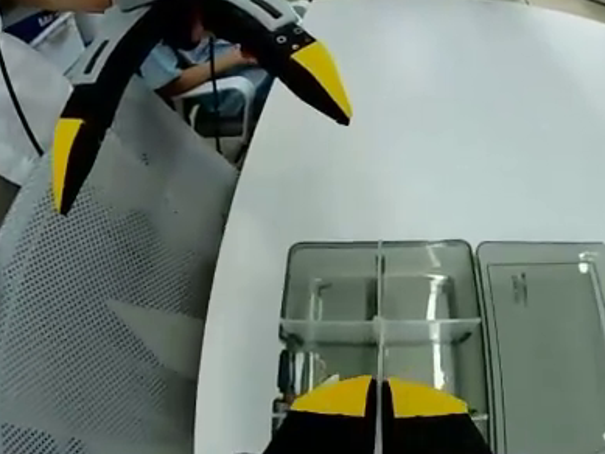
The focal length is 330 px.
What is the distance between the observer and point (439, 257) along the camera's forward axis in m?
0.196

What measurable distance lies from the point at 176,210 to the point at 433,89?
0.303 metres

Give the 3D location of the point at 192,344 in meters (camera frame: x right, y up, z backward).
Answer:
(-0.094, -0.093, -0.247)

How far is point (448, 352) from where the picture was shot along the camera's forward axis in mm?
189

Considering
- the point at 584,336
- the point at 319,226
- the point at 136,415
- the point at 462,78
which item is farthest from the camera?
the point at 462,78

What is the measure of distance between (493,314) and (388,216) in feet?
0.389

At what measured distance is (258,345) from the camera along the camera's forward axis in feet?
0.743

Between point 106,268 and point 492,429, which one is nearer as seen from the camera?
point 492,429

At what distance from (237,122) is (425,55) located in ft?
2.086

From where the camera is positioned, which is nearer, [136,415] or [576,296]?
[576,296]

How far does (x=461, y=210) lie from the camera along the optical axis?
24.5 cm

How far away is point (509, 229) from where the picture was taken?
0.225 m

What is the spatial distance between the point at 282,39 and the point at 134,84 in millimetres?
158

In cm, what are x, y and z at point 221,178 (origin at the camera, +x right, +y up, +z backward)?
(-8.1, 4.7, -31.5)

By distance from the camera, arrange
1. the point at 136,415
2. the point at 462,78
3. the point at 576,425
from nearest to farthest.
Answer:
1. the point at 576,425
2. the point at 136,415
3. the point at 462,78

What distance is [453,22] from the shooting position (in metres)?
0.435

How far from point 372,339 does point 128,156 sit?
9.10 inches

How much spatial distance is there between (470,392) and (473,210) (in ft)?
0.485

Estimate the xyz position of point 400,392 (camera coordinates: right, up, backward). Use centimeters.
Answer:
(2.9, -5.4, -9.3)

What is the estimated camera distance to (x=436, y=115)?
1.023 feet

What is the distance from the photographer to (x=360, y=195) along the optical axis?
10.88 inches

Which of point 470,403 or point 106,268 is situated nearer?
point 470,403

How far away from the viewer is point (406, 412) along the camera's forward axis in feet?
0.262
